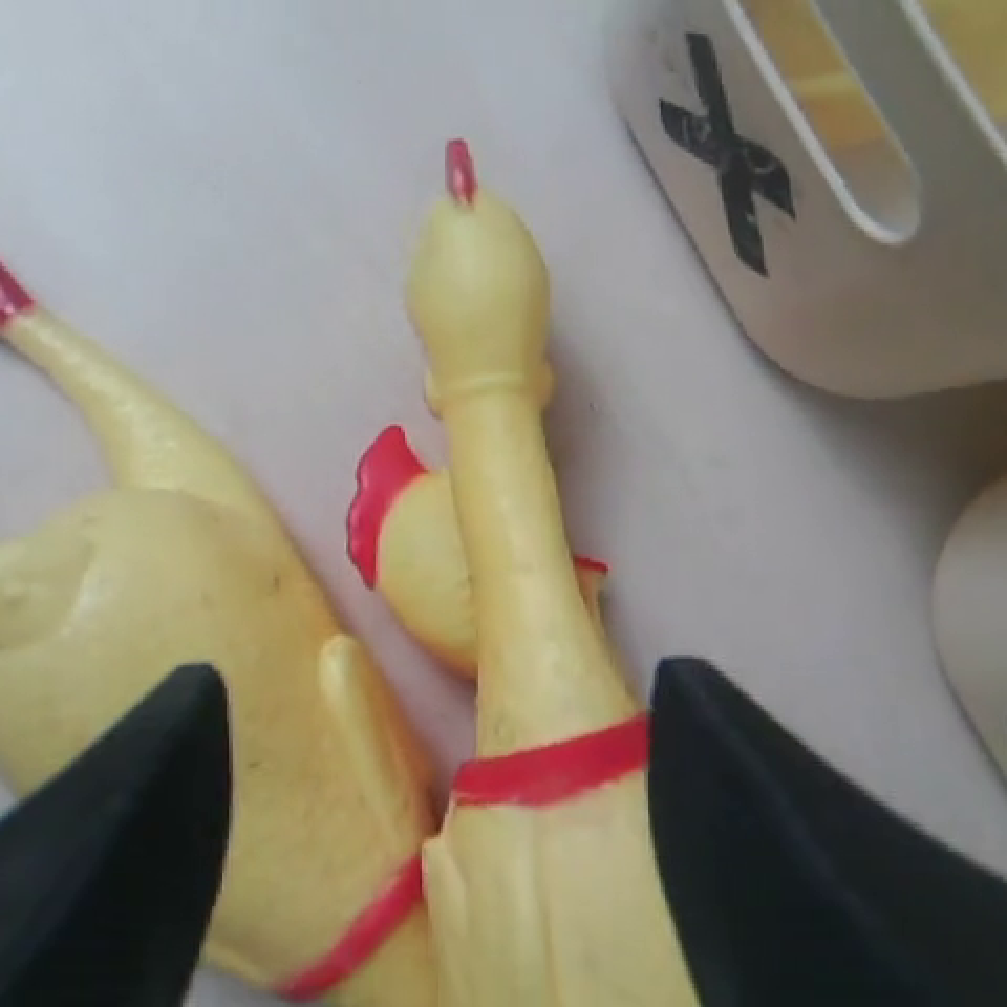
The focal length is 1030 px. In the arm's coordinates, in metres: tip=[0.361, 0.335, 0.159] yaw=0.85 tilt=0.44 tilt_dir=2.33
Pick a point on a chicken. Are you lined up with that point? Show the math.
Chicken: at (173, 567)
Where the gripper would land: (403, 627)
Offset right in the image ≈ -0.051 m
Offset up in the image ≈ 0.016 m
Image right, in the arm's axes = (cos(yaw), sin(yaw)) = (cos(0.85), sin(0.85)) = (0.660, 0.751)
Image up, in the arm's axes = (-sin(yaw), cos(yaw)) = (-0.751, 0.660)
Move = offset right · image right + offset up · image up = -0.051 · (0.660, 0.751) + 0.016 · (-0.751, 0.660) = (-0.046, -0.028) m
Goal = tip + move = (0.361, 0.335) + (-0.046, -0.028) = (0.315, 0.307) m
Distance to move = √((-0.046)² + (-0.028)²) = 0.054 m
Lined up (within 0.02 m)? 0.054 ≥ 0.02, so no
